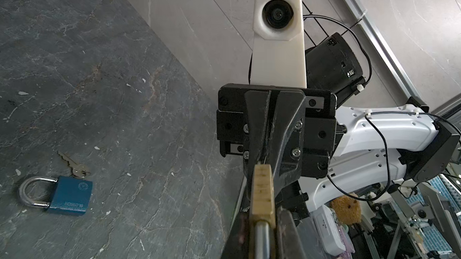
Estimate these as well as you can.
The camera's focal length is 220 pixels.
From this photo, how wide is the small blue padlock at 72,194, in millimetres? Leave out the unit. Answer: 37
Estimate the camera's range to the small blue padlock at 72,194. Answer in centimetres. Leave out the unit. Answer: 25.5
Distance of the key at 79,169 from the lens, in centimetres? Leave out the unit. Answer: 28.6
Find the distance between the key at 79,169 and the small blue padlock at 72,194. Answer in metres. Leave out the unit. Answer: 0.040
